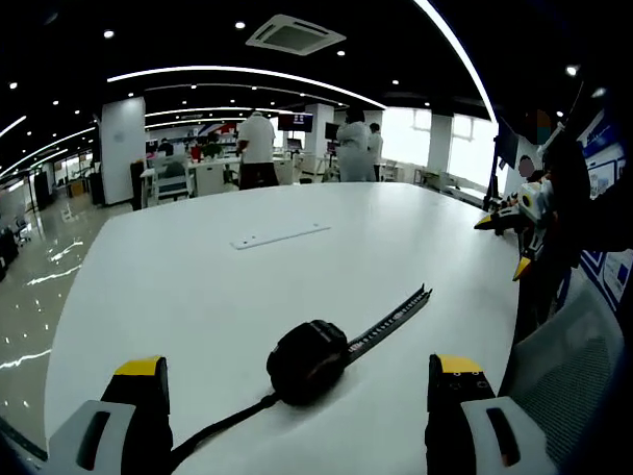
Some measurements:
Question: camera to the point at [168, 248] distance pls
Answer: 46.3 centimetres

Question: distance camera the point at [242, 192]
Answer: 102.1 centimetres

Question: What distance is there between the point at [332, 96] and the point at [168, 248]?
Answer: 634.5 centimetres

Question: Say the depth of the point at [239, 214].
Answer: 72.3 centimetres

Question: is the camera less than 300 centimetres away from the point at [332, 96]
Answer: No

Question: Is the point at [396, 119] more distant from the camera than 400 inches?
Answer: No

